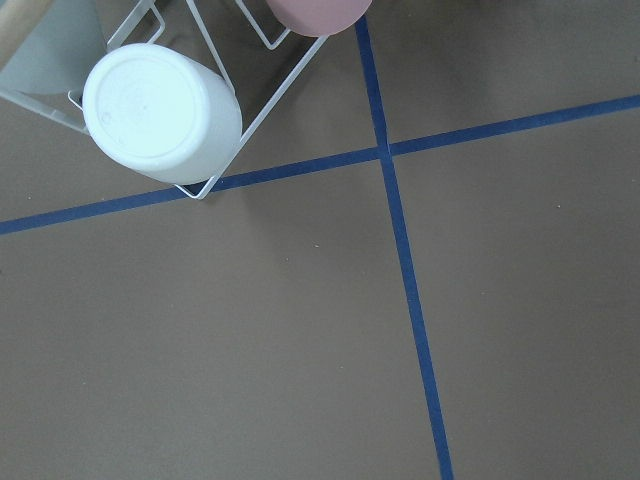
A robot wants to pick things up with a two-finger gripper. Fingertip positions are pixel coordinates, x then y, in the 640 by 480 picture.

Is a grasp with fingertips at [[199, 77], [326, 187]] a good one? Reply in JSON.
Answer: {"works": false, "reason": "finger_hits_object"}

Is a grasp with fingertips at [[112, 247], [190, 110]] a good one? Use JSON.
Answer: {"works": false, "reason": "finger_hits_object"}

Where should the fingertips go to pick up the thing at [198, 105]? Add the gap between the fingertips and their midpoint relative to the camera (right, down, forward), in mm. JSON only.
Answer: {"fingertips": [[125, 186], [210, 50]], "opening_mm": 82, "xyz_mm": [-78, -63, 238]}

